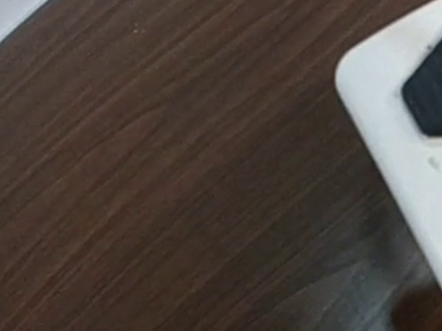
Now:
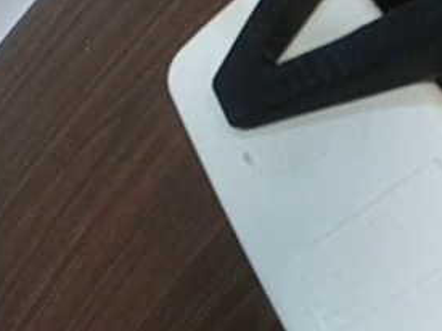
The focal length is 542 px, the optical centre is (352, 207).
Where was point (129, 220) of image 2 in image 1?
[170, 206]
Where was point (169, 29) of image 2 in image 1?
[227, 27]
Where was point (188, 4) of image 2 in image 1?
[249, 5]
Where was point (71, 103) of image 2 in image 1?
[114, 81]
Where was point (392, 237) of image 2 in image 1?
out of view
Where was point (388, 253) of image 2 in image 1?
out of view
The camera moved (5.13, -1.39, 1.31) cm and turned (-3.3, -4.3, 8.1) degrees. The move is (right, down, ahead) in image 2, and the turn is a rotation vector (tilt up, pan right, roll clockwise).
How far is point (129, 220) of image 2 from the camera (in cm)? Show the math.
Same point in image 1: (170, 206)
Lens distortion: too large to triangulate
Estimated depth ≈ 32.4 cm
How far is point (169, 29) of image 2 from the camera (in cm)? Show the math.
Same point in image 1: (227, 27)
Lens distortion: too large to triangulate
Estimated depth ≈ 37.8 cm
